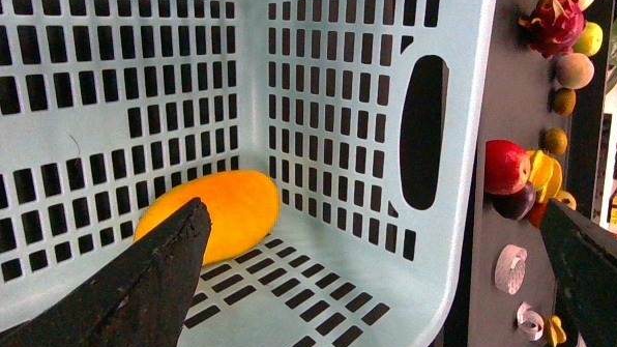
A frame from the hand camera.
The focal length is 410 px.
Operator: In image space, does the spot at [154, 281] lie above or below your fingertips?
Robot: below
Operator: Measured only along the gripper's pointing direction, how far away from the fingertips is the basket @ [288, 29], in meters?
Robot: 0.246 m
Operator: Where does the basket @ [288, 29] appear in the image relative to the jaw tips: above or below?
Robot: above
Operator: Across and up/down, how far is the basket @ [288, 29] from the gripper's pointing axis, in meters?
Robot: left: 0.044 m, down: 0.026 m
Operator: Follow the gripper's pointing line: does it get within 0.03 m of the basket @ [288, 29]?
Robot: no
